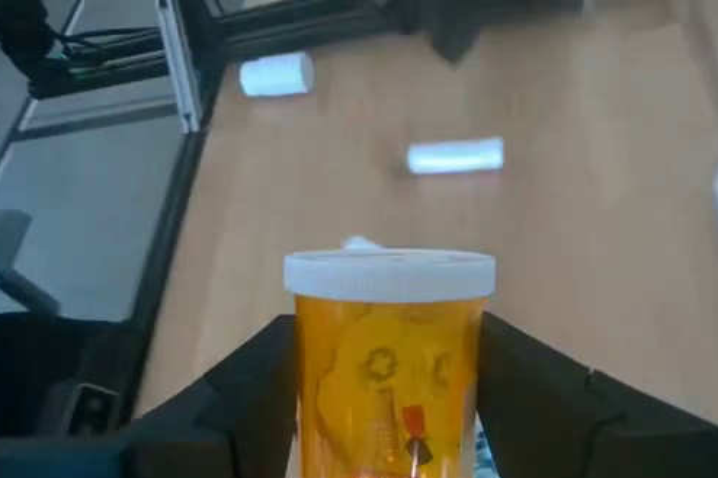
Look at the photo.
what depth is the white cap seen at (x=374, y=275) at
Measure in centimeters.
8.6 centimetres
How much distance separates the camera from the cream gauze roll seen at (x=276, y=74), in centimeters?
48.2 centimetres
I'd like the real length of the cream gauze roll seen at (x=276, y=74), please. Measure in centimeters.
7.7 centimetres
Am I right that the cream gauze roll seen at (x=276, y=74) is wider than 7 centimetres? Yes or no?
no
